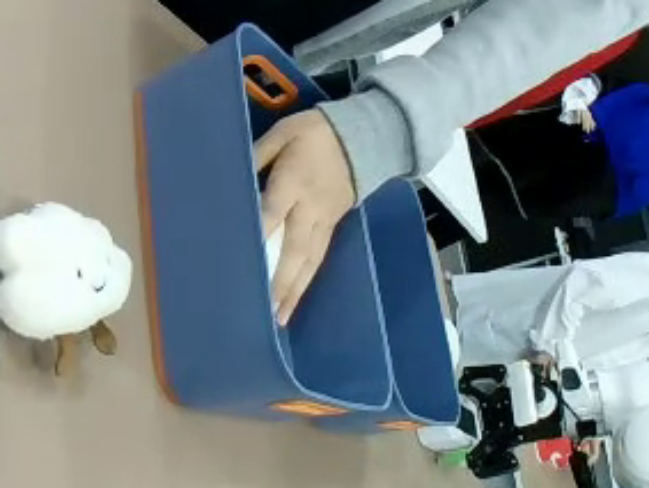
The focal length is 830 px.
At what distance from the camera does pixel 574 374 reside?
3.204 feet

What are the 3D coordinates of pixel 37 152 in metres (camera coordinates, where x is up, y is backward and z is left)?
(0.058, -0.489, 0.176)

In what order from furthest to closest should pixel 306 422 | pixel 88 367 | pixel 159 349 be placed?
pixel 306 422, pixel 159 349, pixel 88 367

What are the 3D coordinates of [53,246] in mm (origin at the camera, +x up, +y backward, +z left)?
(1, -417, 141)

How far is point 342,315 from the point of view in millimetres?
698

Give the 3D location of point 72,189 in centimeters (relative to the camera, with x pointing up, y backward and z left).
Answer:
(3.7, -51.4, 16.1)

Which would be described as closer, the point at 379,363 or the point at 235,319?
the point at 235,319

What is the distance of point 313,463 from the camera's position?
707 mm

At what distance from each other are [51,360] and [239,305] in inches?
4.81

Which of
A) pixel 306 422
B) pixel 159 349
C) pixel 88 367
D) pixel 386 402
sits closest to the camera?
pixel 88 367

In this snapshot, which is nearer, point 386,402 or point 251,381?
point 251,381

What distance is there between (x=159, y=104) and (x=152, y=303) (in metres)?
0.150

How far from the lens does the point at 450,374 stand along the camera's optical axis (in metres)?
0.851

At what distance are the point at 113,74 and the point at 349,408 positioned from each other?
0.989 feet

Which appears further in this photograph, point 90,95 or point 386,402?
point 386,402

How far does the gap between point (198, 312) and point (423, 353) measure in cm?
39.3

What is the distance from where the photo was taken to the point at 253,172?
533 millimetres

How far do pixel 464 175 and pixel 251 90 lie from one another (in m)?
1.242

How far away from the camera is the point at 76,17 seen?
0.563 metres

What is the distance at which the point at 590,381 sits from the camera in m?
0.978

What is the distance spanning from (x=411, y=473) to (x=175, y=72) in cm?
54.5

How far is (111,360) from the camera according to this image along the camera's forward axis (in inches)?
19.76

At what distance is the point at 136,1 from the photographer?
2.127ft
